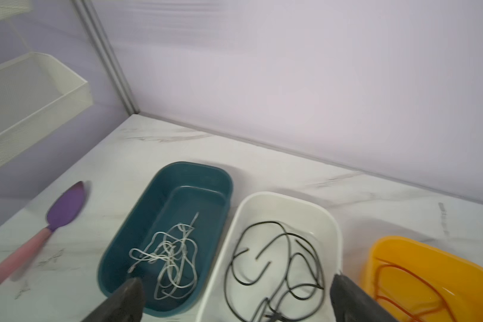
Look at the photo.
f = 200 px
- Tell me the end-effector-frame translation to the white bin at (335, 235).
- Right by 0.156 m; down by 0.129 m; forward by 0.168 m
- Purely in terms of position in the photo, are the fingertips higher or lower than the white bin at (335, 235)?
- Lower
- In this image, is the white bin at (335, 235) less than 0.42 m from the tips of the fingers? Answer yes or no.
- Yes
